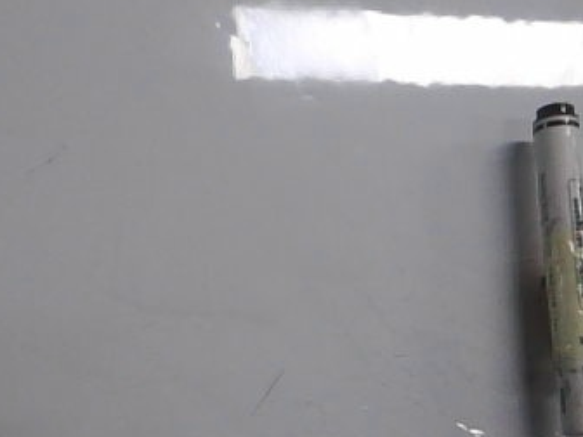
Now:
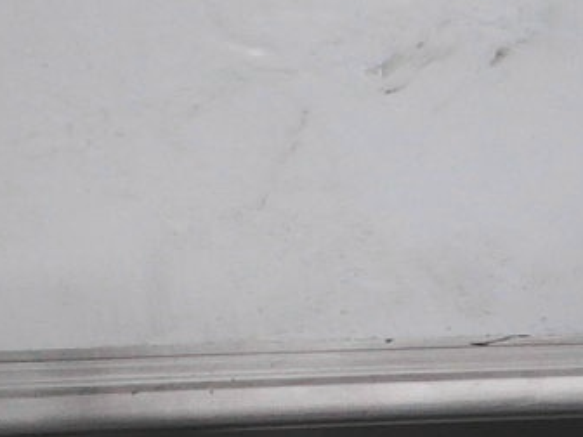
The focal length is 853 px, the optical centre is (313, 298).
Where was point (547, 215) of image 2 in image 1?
out of view
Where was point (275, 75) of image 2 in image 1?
out of view
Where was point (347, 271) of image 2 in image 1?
out of view
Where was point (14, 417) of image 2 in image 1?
out of view
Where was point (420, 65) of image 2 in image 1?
out of view
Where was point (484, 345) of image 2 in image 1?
out of view
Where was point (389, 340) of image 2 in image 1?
out of view
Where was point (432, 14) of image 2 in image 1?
out of view
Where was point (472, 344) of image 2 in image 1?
out of view
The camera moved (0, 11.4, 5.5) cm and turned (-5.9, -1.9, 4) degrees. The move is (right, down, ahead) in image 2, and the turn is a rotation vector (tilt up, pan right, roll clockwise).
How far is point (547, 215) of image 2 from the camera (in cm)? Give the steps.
In image 1: out of view, so can't triangulate
Depth ≈ 22.1 cm
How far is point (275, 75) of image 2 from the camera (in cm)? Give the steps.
In image 1: out of view, so can't triangulate
Depth ≈ 21.6 cm
